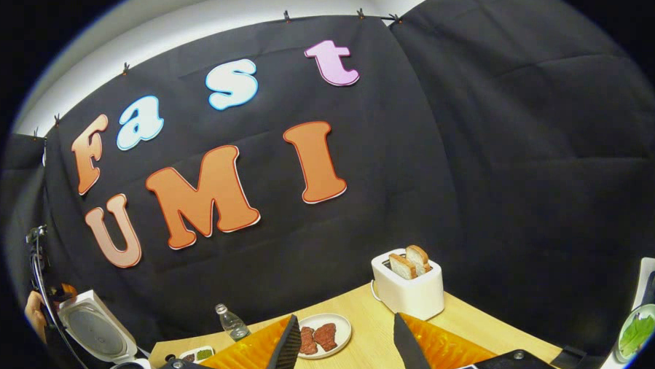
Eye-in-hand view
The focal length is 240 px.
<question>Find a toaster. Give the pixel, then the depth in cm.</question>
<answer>408,285, 47.3 centimetres</answer>
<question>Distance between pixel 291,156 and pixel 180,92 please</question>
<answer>Around 52.1 centimetres.</answer>
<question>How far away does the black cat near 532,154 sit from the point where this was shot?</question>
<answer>I can't tell, because I don't see any black cat.</answer>
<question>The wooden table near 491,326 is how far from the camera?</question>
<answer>Estimated at 36.0 centimetres.</answer>
